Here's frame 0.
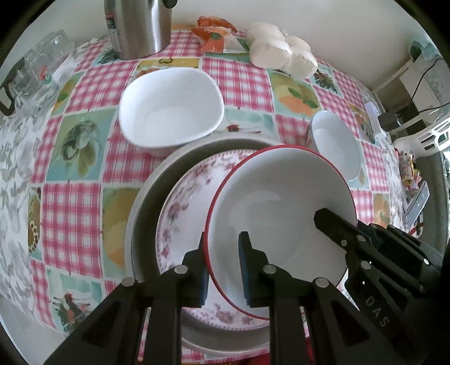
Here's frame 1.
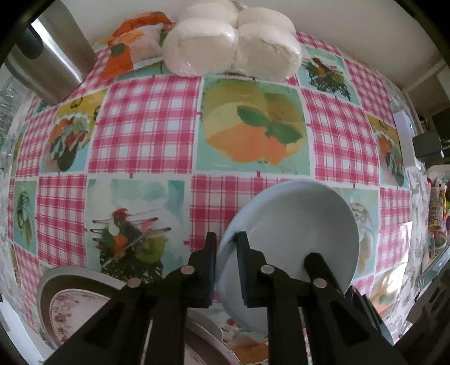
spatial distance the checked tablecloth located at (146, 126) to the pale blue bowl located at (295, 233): 17.3 cm
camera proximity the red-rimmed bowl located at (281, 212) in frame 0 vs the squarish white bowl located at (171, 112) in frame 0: the red-rimmed bowl
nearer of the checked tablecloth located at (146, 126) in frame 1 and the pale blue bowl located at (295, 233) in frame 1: the pale blue bowl
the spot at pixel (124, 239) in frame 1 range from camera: 14.5 cm
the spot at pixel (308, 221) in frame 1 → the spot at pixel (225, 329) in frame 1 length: 13.9 cm
